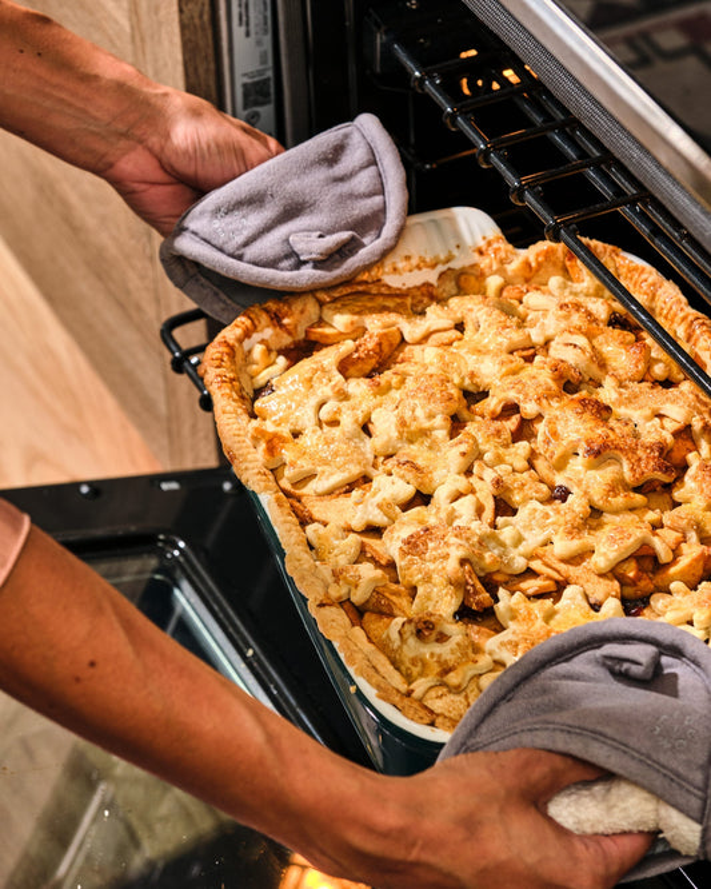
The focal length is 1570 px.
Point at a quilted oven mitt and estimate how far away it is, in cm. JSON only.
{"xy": [291, 220], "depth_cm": 104.8}
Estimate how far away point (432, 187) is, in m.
1.144
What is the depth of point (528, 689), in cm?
80.5
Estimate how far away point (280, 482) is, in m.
0.975
